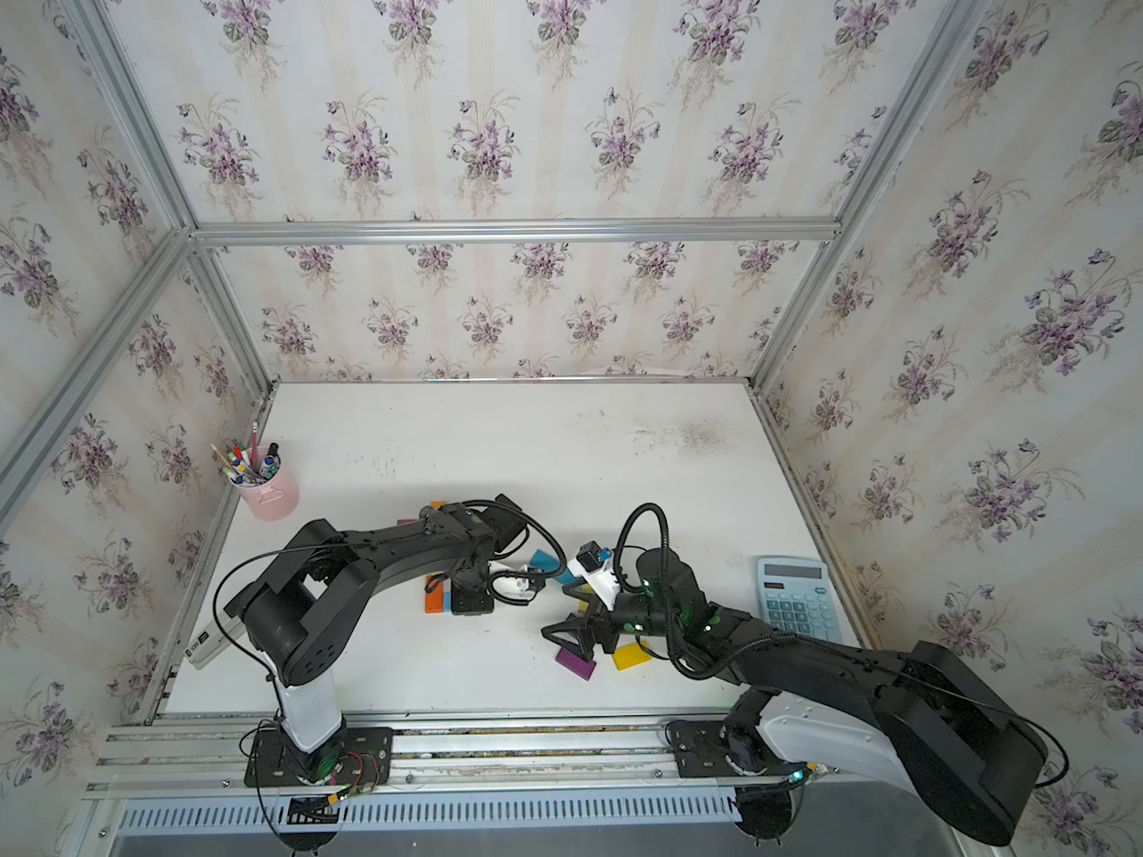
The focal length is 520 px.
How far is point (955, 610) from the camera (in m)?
0.774
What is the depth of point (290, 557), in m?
0.499
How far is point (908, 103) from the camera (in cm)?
80.8
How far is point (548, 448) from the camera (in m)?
1.117
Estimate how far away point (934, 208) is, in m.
0.794
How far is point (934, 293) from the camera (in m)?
0.809
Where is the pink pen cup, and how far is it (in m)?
(276, 498), 0.949 m
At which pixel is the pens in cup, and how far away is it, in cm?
(255, 465), 97.0 cm
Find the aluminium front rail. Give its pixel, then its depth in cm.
(429, 750), 76.4 cm
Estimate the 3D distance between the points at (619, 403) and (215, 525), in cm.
92.7
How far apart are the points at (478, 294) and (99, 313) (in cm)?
66.2
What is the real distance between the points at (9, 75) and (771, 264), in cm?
122.4
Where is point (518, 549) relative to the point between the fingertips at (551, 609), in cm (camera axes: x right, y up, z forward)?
-5.2, 9.7, -1.8
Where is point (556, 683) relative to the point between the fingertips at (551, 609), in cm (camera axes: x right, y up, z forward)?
0.8, -12.1, 1.5
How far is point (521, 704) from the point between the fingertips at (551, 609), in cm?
15.0
